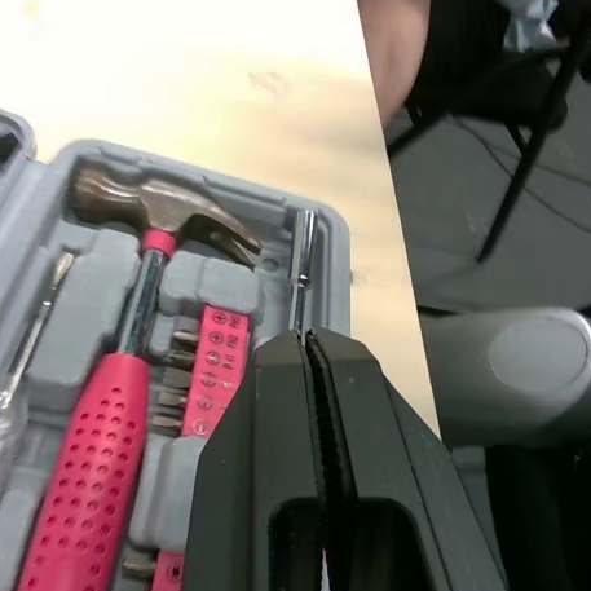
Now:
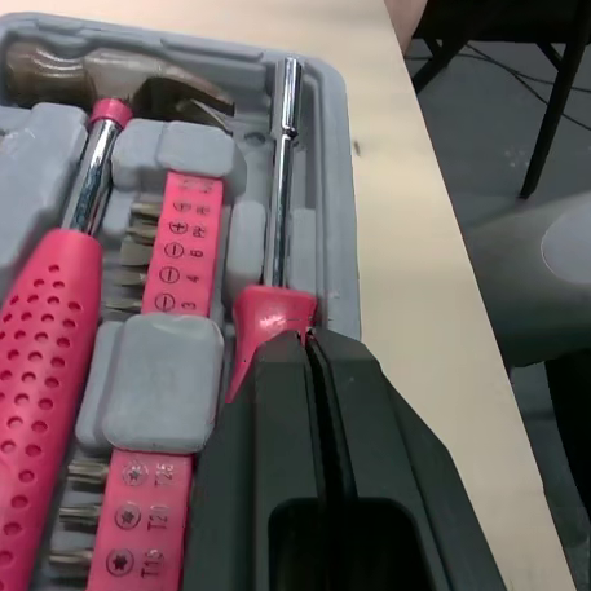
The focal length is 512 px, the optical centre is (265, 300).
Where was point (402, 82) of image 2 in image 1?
[393, 219]
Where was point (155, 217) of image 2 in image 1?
[194, 346]
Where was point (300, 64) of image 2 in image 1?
[315, 213]
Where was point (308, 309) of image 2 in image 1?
hidden
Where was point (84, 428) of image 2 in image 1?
[136, 531]
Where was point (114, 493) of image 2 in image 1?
[160, 588]
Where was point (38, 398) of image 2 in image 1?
[104, 506]
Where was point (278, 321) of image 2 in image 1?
hidden
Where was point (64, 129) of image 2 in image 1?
[122, 258]
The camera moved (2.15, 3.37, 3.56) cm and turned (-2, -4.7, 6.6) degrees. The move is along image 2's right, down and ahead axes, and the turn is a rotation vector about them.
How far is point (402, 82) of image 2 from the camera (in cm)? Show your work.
Match in image 1: (393, 219)
Lens distortion: small
Corrected for the turn = (393, 219) rotated by (2, 4.7, -6.6) degrees = (428, 181)
Shift in y = 181 − 82 = 99 px
Pixels from centre = 181 − 300 = -119 px
Depth = (focal length × move down − pixels from centre × move ahead) / shift = (512 × 3.37 − (-119) × 3.56) / 99 = (1725.44 − (-423.64)) / 99 = 2149.08 / 99 = 21.7 cm
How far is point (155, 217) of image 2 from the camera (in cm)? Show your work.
Match in image 1: (194, 346)
Lens distortion: small
Corrected for the turn = (194, 346) rotated by (2, 4.7, -6.6) degrees = (241, 333)
Shift in y = 333 − 217 = 116 px
Pixels from centre = 333 − 300 = 33 px
Depth = (focal length × move down − pixels from centre × move ahead) / shift = (512 × 3.37 − 33 × 3.56) / 116 = (1725.44 − 117.48) / 116 = 1607.96 / 116 = 13.9 cm
